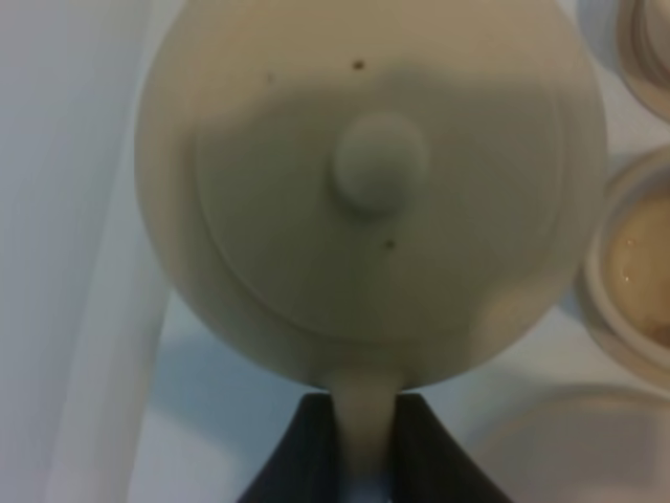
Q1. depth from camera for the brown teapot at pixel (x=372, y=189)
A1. Around 9.0 cm.

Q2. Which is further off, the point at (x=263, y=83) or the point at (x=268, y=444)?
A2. The point at (x=268, y=444) is the farther one.

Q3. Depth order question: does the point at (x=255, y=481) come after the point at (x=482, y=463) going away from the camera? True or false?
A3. false

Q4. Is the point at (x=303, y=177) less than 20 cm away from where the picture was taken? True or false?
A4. true

